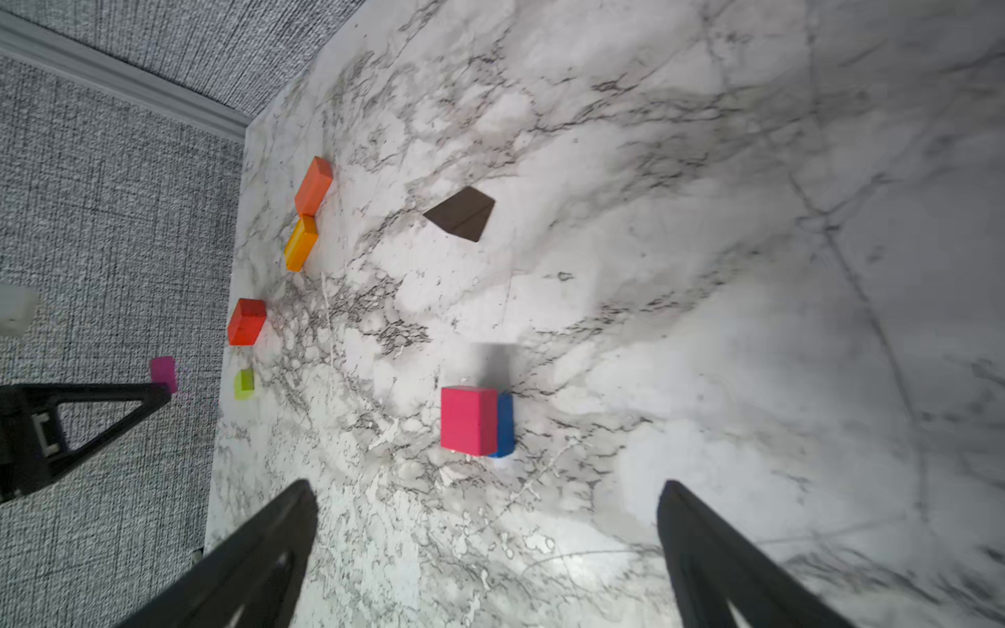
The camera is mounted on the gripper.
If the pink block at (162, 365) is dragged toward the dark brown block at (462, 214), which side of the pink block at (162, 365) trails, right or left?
left

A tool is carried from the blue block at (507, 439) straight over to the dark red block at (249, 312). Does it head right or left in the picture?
left

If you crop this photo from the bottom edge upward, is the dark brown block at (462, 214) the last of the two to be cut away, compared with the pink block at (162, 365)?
yes

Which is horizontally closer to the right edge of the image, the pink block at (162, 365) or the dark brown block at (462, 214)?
the dark brown block

